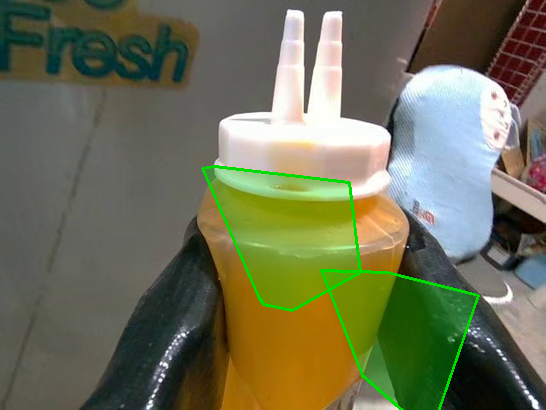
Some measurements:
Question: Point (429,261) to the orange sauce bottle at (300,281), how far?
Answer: Close to 2.6 centimetres.

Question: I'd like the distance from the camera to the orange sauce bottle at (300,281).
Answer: 6.0 centimetres from the camera.

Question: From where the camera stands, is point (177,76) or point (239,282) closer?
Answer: Point (239,282), I think.

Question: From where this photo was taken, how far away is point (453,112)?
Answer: I'd say 82.5 centimetres.

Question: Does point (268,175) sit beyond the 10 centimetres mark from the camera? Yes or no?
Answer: no

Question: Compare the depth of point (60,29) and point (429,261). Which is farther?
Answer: Point (60,29) is more distant.

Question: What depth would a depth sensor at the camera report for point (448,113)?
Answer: The depth is 82.0 centimetres.

